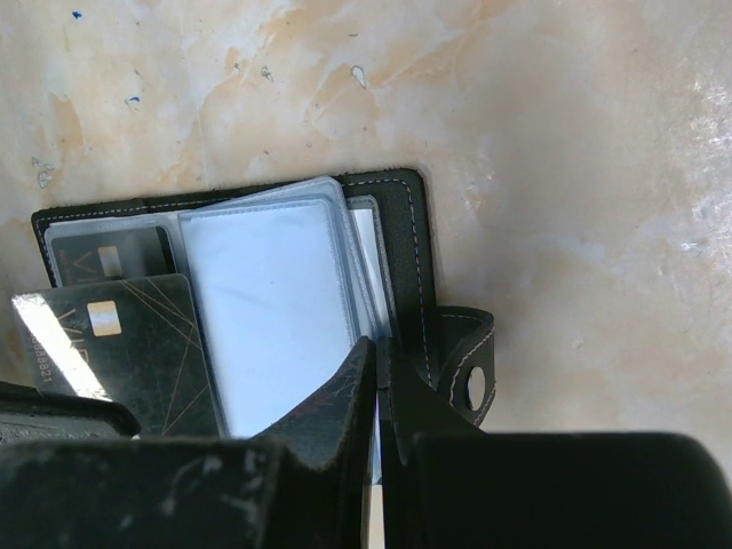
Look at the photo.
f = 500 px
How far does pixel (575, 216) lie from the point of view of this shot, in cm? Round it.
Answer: Approximately 13 cm.
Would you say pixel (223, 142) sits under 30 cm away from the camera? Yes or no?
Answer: Yes.
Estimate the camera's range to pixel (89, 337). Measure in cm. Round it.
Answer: 17 cm, roughly.
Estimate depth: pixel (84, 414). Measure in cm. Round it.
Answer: 16 cm.
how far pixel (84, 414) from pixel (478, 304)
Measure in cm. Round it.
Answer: About 13 cm, straight-line.
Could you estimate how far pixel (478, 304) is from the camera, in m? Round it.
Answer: Around 0.14 m.
